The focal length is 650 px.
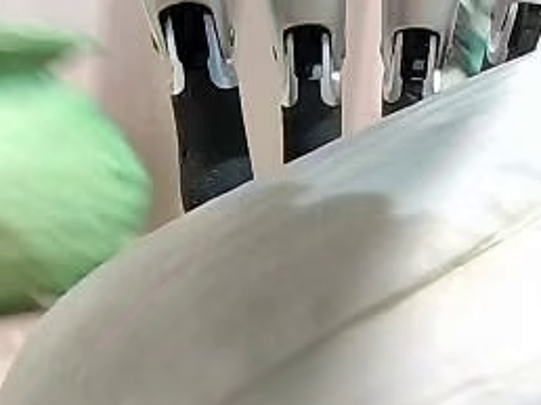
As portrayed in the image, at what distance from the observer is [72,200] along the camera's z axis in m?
0.204

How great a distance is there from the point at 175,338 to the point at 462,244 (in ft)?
0.142

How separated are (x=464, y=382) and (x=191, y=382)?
3.7 cm

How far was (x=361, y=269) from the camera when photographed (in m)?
0.094

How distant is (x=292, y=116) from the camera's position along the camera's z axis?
168 millimetres

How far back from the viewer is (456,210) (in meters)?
0.095

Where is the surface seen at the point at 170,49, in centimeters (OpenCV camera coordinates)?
(-2.0, -3.2, 14.4)

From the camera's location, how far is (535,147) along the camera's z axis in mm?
98

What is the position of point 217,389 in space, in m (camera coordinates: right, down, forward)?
(-0.007, 0.025, 0.090)

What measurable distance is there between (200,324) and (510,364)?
0.043 meters

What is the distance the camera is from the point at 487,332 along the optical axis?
0.087 metres

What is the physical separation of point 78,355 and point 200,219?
27mm

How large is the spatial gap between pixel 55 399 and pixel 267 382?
1.27 inches

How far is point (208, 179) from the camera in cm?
14.4

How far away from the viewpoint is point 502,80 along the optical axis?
0.107m

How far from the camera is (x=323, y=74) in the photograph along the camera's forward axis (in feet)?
0.521

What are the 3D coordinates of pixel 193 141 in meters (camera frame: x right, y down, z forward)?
(-0.016, -0.013, 0.147)

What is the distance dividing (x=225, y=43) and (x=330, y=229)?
0.213 ft
